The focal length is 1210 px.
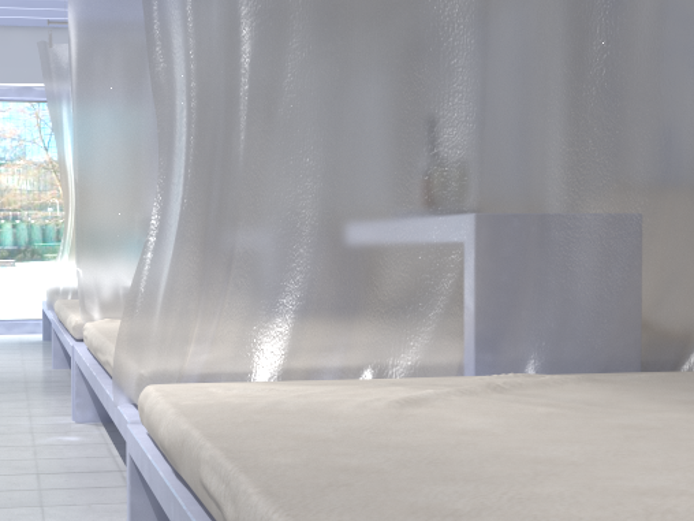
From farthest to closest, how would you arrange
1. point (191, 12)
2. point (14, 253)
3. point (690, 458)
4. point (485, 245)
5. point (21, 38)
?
point (14, 253) → point (21, 38) → point (485, 245) → point (191, 12) → point (690, 458)

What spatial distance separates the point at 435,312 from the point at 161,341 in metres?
0.61

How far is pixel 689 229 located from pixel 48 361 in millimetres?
5049

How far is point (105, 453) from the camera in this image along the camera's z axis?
3.93 metres

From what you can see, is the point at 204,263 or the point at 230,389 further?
the point at 204,263

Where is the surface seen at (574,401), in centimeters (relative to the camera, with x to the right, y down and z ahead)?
(39, 24, 214)

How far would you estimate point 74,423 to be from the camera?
461 centimetres

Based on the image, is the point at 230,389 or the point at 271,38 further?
the point at 271,38

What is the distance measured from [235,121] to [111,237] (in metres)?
2.22

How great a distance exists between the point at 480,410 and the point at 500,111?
0.96 metres

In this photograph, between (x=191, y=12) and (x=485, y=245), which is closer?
(x=191, y=12)

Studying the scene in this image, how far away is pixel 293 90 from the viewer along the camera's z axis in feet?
8.65

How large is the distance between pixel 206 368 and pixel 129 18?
2.47m

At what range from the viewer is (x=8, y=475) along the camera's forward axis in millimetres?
3517

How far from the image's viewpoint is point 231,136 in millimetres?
2619

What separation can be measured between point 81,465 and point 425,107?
1.70m

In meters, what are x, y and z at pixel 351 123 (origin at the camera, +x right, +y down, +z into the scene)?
(0.01, -0.30, 2.66)

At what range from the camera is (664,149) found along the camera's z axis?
285cm

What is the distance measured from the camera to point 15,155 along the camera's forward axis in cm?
1114

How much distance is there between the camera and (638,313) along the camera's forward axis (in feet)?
9.38

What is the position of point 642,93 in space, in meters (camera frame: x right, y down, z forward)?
(0.66, -0.38, 2.84)

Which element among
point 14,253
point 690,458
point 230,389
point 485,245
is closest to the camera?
point 690,458

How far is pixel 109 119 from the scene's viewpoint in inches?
185
